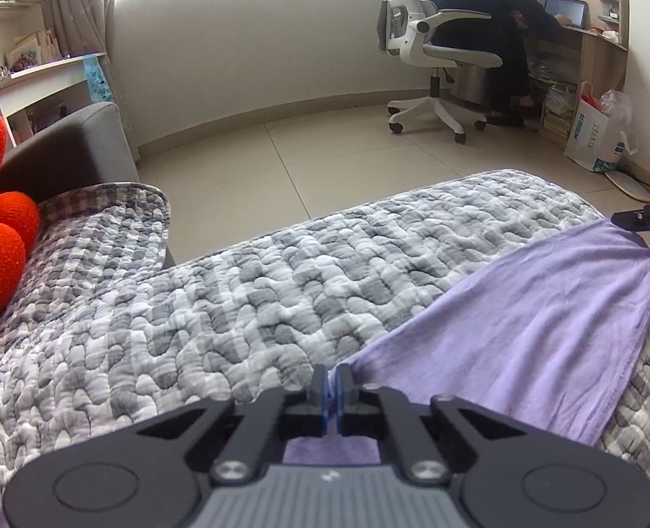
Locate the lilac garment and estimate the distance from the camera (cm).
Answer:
[537, 301], 17.8 cm

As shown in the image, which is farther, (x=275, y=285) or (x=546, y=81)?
(x=546, y=81)

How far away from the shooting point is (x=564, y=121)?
1.249 m

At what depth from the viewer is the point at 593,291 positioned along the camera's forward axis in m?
0.177

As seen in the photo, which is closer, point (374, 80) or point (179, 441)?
point (179, 441)

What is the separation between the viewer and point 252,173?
49.55 inches

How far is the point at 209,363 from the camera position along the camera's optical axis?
17.1 centimetres

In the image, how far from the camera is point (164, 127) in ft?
5.413

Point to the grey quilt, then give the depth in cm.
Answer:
(223, 301), 20.5 cm

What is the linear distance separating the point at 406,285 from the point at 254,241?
12.6 centimetres

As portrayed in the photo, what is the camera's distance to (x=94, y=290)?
11.48 inches

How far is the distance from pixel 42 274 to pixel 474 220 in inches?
17.42

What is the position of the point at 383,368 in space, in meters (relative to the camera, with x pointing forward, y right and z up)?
(0.156, 0.028, -0.050)

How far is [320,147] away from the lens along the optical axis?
1.378 metres

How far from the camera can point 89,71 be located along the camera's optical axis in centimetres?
98.4

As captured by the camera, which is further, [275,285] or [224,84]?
[224,84]

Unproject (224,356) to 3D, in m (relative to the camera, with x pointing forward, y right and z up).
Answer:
(0.174, -0.055, -0.050)

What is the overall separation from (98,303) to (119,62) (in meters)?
1.852

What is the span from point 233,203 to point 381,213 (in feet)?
2.994
